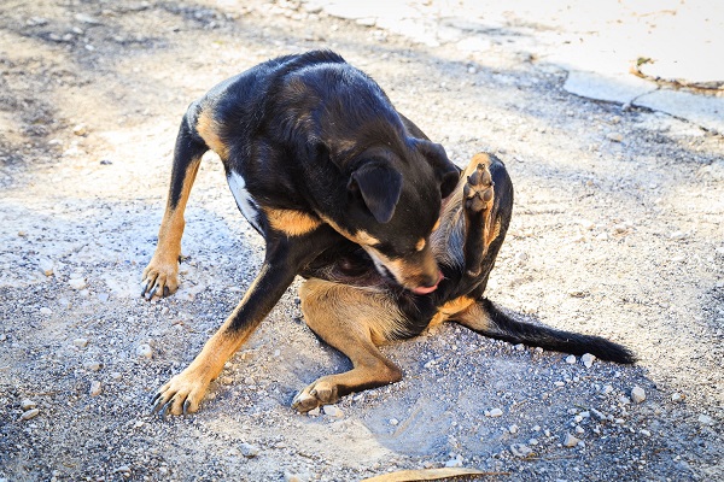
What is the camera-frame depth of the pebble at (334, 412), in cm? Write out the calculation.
Opposite edges: (322, 411), (343, 411)
Actual size parallel to the image plane ≈ 9.3 cm
Size in the image = 343 - 322 = 21 px
Focal length ≈ 760 px
Depth = focal length × actual size / size in the image = 760 × 9.3 / 21 = 336.6 cm
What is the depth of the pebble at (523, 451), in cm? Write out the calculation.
Opposite edges: (511, 451), (532, 450)
Actual size parallel to the image plane ≈ 9.1 cm
Size in the image = √((532 - 511)² + (451 - 450)²) = 21 px
Depth = focal length × actual size / size in the image = 760 × 9.1 / 21 = 329.3 cm
